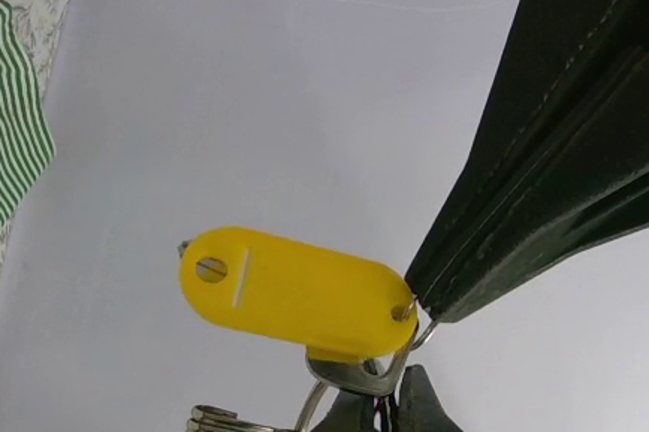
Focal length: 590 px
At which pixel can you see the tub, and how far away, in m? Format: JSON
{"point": null, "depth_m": null}
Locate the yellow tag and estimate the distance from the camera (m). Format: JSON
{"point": [298, 295], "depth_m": 0.113}
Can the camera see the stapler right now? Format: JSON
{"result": false}
